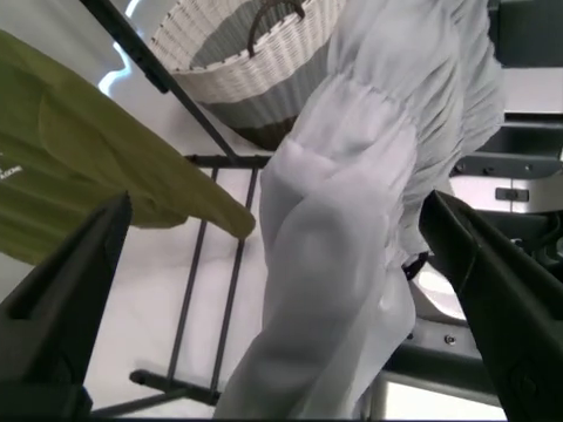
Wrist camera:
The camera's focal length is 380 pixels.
the spot at [142, 256] z distance from camera (inches) ... 49.8
estimated depth of the spot at [162, 345] (inches) ... 45.2
the spot at [224, 52] range from camera (inches) ... 45.3
distance camera to the spot at [149, 276] (inches) ... 48.7
range to the spot at [158, 182] (inches) ... 23.8
